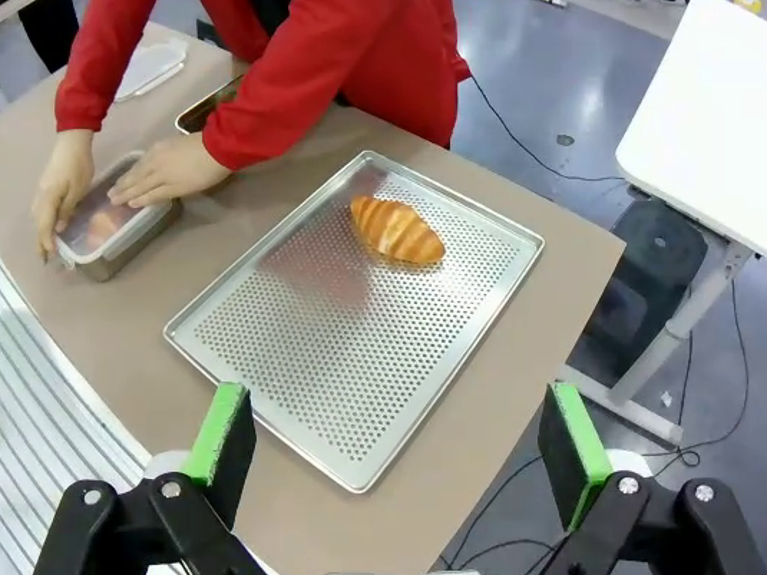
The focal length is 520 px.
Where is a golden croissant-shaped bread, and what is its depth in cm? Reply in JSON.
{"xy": [392, 228], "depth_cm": 64.5}
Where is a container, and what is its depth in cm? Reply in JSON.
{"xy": [105, 234], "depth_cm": 63.0}
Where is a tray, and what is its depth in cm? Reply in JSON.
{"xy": [344, 339], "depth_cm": 59.3}
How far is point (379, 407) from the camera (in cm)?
54.0
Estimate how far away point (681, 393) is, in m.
1.458
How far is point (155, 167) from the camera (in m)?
0.615
